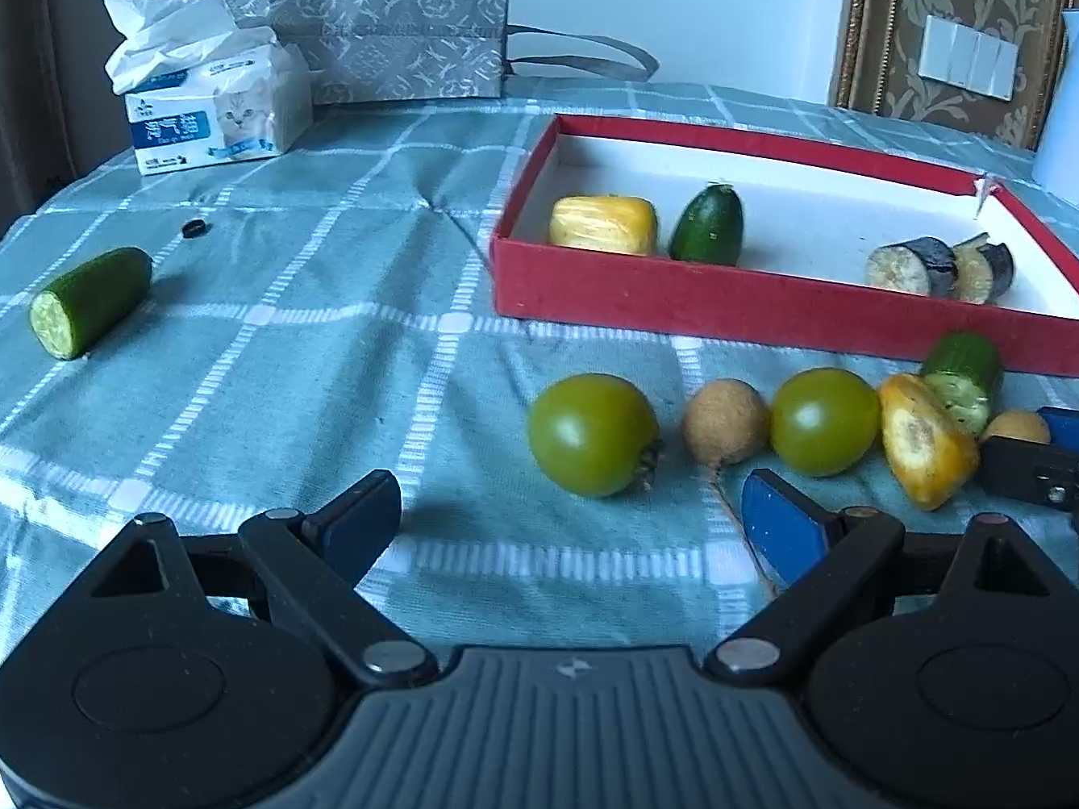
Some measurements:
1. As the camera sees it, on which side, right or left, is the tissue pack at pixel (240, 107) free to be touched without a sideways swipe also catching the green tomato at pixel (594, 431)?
left
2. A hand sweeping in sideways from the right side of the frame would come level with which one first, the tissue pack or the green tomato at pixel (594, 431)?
the green tomato
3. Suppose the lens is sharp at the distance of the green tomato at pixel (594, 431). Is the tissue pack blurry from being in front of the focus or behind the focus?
behind the focus
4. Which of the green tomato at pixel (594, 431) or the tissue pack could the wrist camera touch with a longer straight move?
the tissue pack
